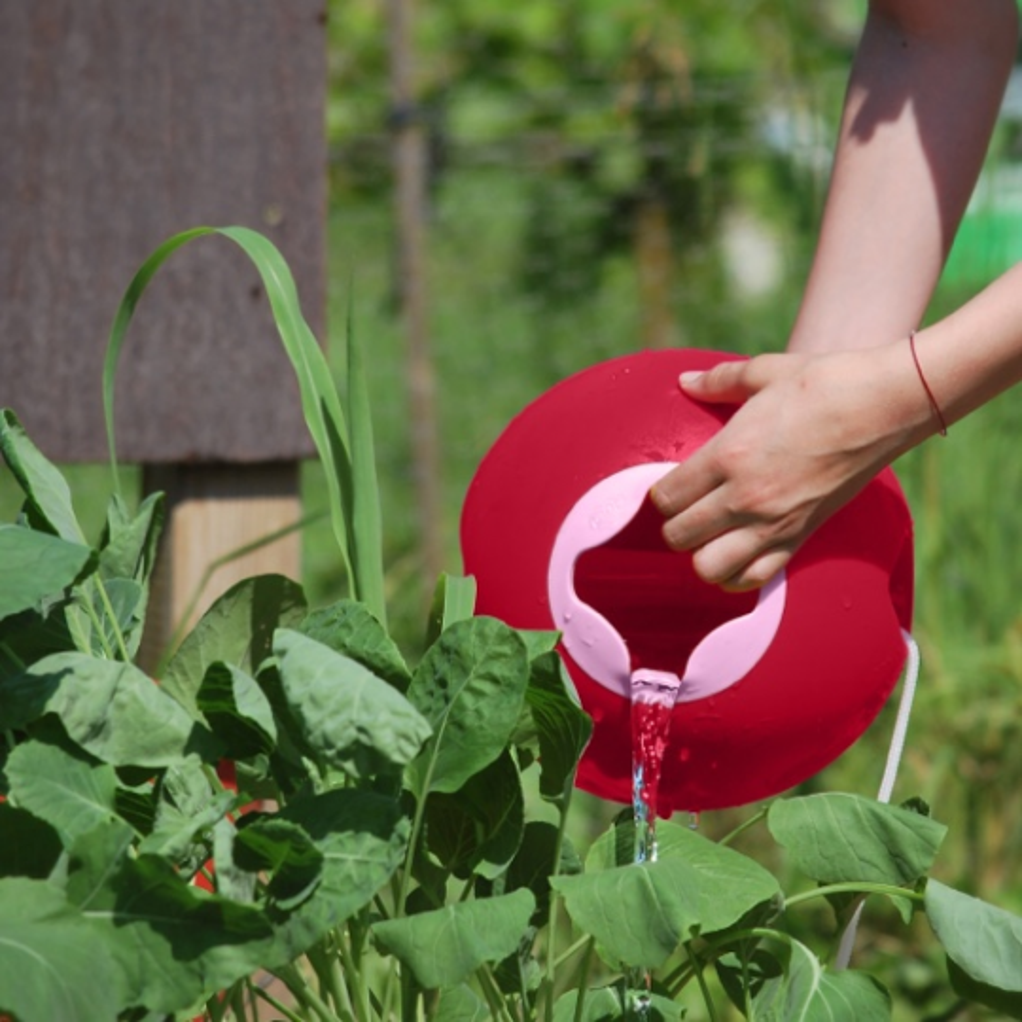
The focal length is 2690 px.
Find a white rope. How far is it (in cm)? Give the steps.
Position in the image: (888, 776)
Endpoints: (839, 969), (915, 640)
Span in the image = sqrt((915 - 839)^2 + (969 - 640)^2) = 338 px
Actual span: about 16.4 cm
Depth = focal length * actual span / span in the image = 2690 * 16.4 / 338 = 130.5 cm
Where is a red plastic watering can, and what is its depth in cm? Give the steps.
Position in the image: (655, 597)
Endpoints: (504, 434), (852, 740)
Span in the image = sqrt((852 - 504)^2 + (740 - 434)^2) = 463 px
Actual span: about 22.3 cm
Depth = focal length * actual span / span in the image = 2690 * 22.3 / 463 = 129.6 cm
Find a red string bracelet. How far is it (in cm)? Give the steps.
Position in the image: (926, 387)
Endpoints: (909, 334), (945, 436)
Span in the image = sqrt((945 - 909)^2 + (436 - 334)^2) = 108 px
Actual span: about 5.1 cm
Depth = focal length * actual span / span in the image = 2690 * 5.1 / 108 = 127.0 cm
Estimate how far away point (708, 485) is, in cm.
125.7
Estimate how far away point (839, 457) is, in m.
1.254
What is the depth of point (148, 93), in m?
1.700
